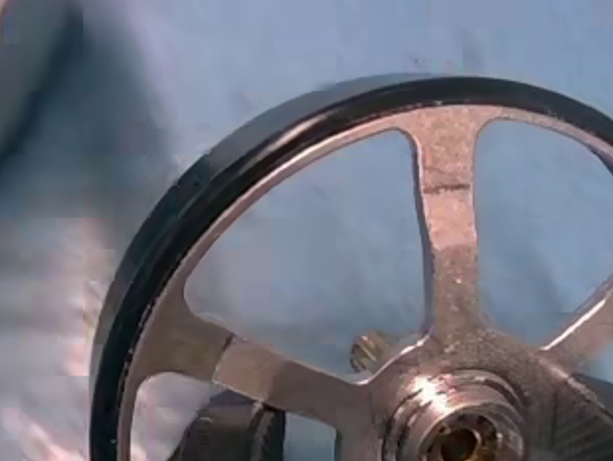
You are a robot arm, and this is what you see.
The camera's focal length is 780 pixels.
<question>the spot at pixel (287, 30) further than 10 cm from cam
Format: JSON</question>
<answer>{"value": true}</answer>
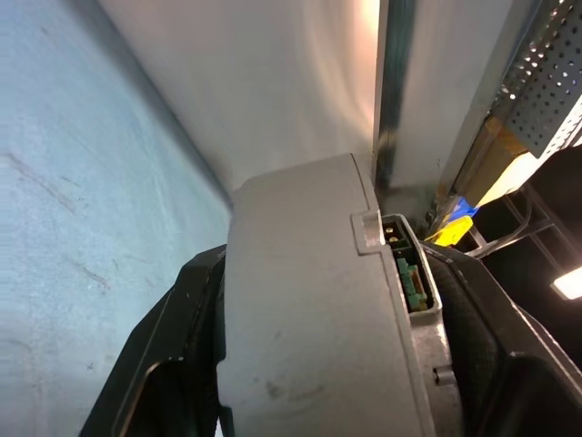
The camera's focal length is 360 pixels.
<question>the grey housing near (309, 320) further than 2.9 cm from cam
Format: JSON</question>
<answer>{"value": true}</answer>
